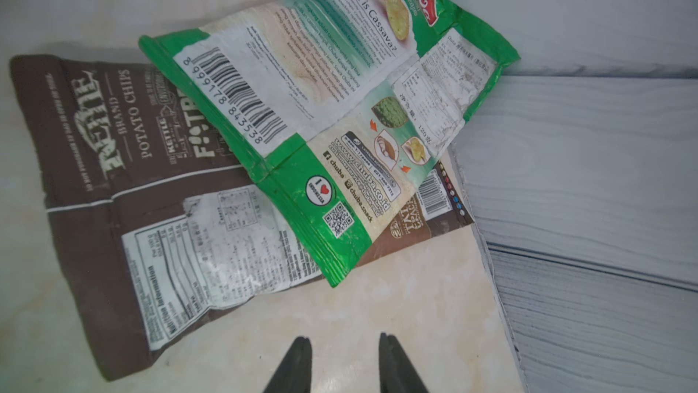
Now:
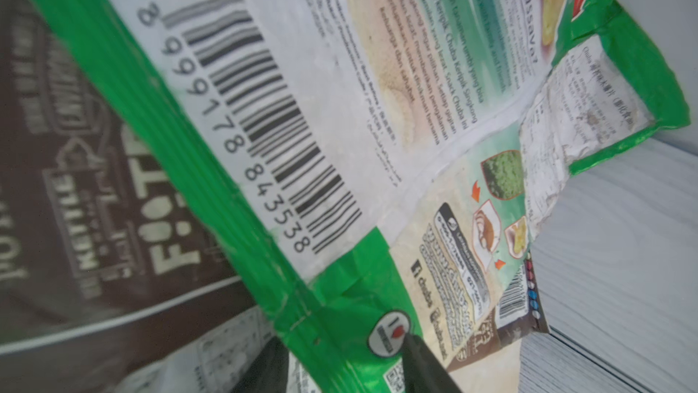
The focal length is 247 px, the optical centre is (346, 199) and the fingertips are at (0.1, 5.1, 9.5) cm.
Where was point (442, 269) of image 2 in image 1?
[349, 161]
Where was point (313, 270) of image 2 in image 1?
[266, 151]
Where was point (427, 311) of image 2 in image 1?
[341, 180]
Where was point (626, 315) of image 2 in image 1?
[547, 208]
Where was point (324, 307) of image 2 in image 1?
[274, 170]
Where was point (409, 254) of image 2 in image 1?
[320, 147]
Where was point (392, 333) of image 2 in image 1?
[320, 189]
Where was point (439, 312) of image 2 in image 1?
[351, 183]
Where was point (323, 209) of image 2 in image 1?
[266, 124]
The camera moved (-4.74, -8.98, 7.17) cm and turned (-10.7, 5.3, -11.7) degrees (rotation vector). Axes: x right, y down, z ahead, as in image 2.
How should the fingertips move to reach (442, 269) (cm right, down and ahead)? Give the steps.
In image 1: (349, 161)
Lens distortion: small
Corrected for the turn = (349, 161) rotated by (10.7, -5.3, 11.7) degrees = (339, 111)
Disparity in y = 111 − 269 = -158 px
Pixels from centre = 111 − 199 = -88 px
Depth = (focal length × move down − pixels from centre × move ahead) / disparity = (247 × (-8.98) − (-88) × 7.17) / (-158) = (-2218.06 − (-630.96)) / (-158) = -1587.1 / (-158) = 10.0 cm
Right of the camera ≈ 3.9 cm
Down from the camera ≈ 2.7 cm
Offset = (right, down, depth) − fingertips = (3.9, 2.7, 10.0) − (0.1, 5.1, 9.5) = (3.8, -2.4, 0.5) cm
If I closed now, would that point be between the fingertips? no
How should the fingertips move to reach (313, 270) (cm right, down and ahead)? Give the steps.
In image 1: (266, 151)
Lens distortion: small
Corrected for the turn = (266, 151) rotated by (10.7, -5.3, 11.7) degrees = (252, 79)
Disparity in y = 79 − 270 = -191 px
Pixels from centre = 79 − 199 = -120 px
Depth = (focal length × move down − pixels from centre × move ahead) / disparity = (247 × (-8.98) − (-120) × 7.17) / (-191) = (-2218.06 − (-860.4)) / (-191) = -1357.66 / (-191) = 7.1 cm
Right of the camera ≈ -0.9 cm
Down from the camera ≈ 1.9 cm
Offset = (right, down, depth) − fingertips = (-0.9, 1.9, 7.1) − (0.1, 5.1, 9.5) = (-1.0, -3.2, -2.4) cm
If I closed now, would that point be between the fingertips? no
